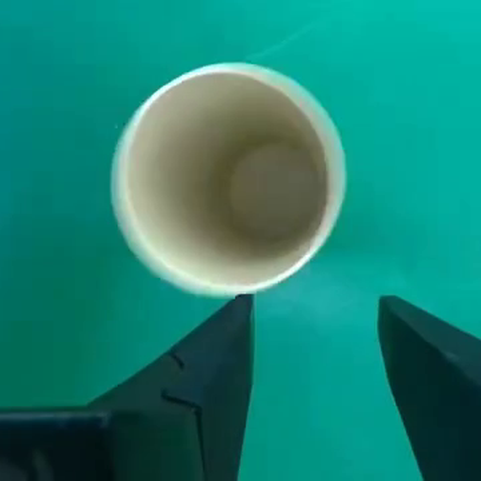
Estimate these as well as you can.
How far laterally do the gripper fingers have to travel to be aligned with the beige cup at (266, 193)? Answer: 2.4 cm left, more or less.
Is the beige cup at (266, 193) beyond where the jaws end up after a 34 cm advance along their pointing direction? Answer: nope
